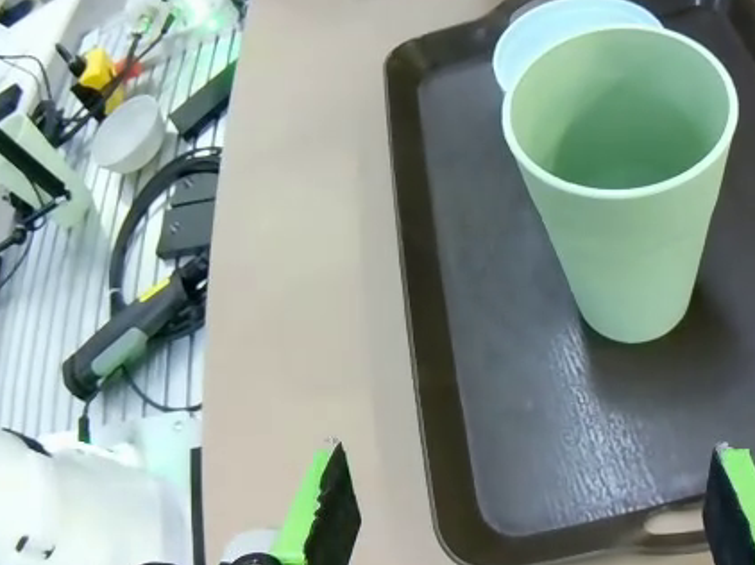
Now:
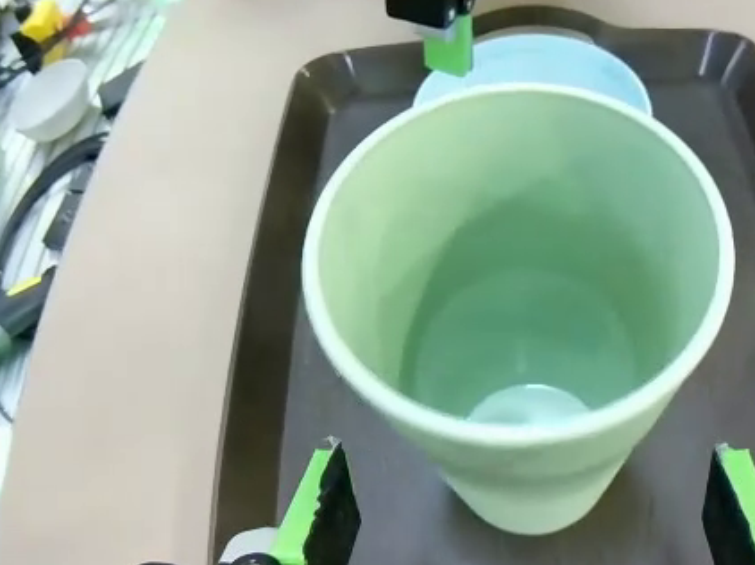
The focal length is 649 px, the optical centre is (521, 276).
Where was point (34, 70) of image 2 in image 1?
[99, 115]
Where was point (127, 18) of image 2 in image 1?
[175, 53]
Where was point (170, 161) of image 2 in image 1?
[289, 149]
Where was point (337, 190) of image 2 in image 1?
[509, 100]
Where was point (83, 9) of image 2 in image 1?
[133, 53]
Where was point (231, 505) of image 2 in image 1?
[422, 370]
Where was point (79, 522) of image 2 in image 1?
[284, 434]
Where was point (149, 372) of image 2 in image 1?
[320, 305]
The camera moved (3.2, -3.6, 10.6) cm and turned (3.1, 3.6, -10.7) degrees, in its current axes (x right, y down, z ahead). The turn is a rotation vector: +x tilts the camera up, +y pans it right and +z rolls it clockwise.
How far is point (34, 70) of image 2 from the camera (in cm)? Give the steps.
In image 1: (99, 115)
Lens distortion: too large to triangulate
Depth ≈ 66.9 cm
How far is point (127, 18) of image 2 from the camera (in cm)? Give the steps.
In image 1: (175, 53)
Lens distortion: too large to triangulate
Depth ≈ 72.4 cm
